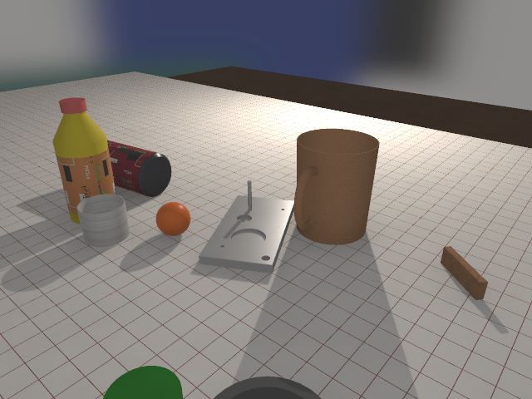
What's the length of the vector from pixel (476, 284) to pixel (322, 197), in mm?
about 183 millimetres

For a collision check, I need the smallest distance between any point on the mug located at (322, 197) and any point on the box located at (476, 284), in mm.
about 95 millimetres

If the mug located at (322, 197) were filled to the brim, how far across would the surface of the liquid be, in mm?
about 95 millimetres

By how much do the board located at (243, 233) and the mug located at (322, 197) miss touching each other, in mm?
about 9 millimetres

